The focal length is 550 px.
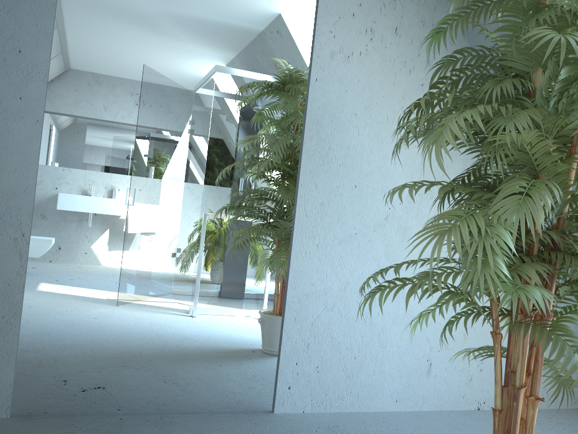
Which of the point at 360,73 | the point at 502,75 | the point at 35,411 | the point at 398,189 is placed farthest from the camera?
the point at 360,73

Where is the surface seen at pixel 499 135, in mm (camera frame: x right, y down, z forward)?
(539, -210, 1422)

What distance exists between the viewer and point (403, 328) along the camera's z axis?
275cm

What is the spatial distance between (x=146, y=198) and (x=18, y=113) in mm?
582

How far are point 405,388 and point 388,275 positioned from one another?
58 centimetres

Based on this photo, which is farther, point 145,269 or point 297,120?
point 297,120

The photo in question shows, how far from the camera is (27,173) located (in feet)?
7.03

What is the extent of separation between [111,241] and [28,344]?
514mm

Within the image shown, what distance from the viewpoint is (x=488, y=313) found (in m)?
1.70

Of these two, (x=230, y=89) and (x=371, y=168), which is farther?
(x=371, y=168)

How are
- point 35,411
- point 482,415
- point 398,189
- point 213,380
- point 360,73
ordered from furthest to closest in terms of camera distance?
point 482,415 > point 360,73 > point 213,380 > point 35,411 > point 398,189

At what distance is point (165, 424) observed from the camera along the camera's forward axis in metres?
2.26

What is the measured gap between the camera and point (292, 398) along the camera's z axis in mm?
2558

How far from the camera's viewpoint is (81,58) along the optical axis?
7.25 ft

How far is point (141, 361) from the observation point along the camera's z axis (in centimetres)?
233

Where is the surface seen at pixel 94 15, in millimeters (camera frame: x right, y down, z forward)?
(-789, -814, 2221)

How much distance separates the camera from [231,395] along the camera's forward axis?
2475 millimetres

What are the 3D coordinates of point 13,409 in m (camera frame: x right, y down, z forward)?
(-1.09, 0.76, 2.17)

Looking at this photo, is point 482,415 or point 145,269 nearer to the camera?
point 145,269

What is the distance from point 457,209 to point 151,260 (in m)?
1.36

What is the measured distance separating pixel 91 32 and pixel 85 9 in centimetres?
9

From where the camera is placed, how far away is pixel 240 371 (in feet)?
8.16

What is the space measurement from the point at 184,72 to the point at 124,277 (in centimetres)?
90
